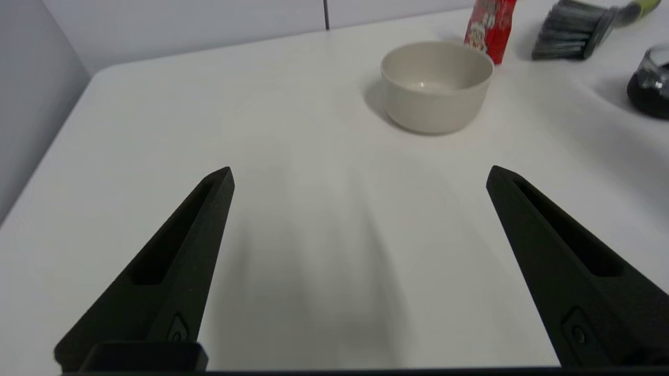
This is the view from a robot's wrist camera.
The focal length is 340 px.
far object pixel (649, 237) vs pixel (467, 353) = Pixel (649, 237)
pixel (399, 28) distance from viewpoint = 55.0 centimetres
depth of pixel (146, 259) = 8.0 centimetres
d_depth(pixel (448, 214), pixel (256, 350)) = 6.4 centimetres
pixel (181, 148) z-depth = 37.2 centimetres
